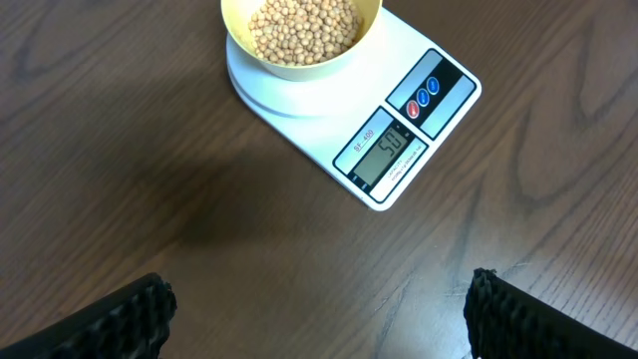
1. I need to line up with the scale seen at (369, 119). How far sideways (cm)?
I'd say 4.2 cm to the right.
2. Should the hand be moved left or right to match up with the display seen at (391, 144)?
The answer is right.
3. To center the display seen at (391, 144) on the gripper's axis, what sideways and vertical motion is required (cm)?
The gripper should go 6.1 cm to the right and 2.2 cm down.
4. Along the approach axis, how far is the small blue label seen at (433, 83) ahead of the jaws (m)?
The small blue label seen at (433, 83): 0.224 m.
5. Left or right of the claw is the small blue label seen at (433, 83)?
right
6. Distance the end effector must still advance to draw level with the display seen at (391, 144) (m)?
Around 0.192 m to go.
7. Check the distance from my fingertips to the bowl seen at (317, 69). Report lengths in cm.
18.1 cm, roughly.
